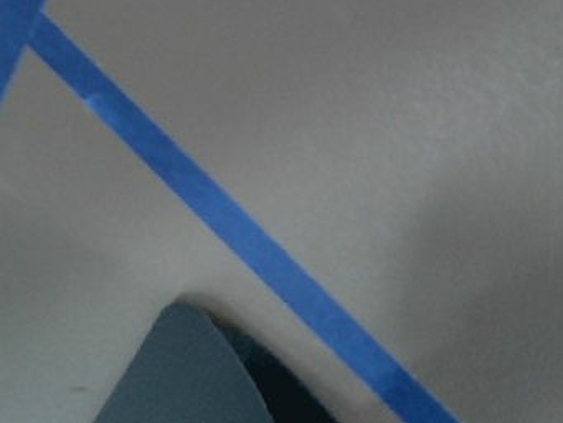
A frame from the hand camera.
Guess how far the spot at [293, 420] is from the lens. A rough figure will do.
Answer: Approx. 16 centimetres.
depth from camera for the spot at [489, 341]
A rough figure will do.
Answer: Approx. 15 centimetres.
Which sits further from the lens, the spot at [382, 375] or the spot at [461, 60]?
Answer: The spot at [382, 375].
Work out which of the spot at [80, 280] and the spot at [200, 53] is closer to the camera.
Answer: The spot at [200, 53].
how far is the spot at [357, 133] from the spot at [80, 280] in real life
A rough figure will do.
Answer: Approx. 9 centimetres.
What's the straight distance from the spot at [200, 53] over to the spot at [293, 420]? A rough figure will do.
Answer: Approx. 8 centimetres.
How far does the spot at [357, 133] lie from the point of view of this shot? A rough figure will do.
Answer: Approx. 15 centimetres.
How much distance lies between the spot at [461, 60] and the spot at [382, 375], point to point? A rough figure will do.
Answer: Approx. 7 centimetres.
